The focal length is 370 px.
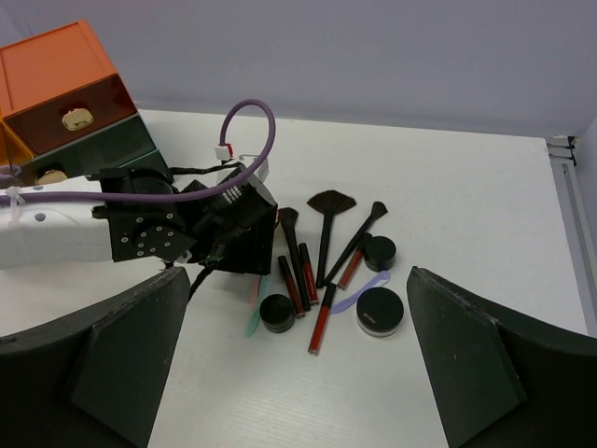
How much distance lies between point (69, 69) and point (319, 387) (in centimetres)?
58.0

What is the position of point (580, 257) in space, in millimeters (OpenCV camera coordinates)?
(425, 51, 541)

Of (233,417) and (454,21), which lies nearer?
(233,417)

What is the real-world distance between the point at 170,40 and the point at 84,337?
2.669 feet

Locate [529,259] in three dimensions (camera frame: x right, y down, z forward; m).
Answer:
(0.344, 0.053, 0.534)

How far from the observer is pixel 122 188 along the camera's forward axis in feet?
1.07

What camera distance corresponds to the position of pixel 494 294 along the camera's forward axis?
0.51m

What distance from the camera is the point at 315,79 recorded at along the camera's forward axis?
0.74 meters

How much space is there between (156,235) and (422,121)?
61.5 centimetres

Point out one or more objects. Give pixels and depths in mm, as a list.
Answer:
- lavender spatula [359,291]: 526 mm

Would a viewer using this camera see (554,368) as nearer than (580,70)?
Yes

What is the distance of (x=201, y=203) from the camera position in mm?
353

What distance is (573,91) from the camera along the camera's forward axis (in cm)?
62.7

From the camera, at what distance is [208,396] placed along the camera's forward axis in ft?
1.53

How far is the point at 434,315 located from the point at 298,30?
670 millimetres

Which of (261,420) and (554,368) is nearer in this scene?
(554,368)

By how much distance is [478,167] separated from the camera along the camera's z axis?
651mm

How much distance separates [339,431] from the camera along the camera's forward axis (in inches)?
16.77
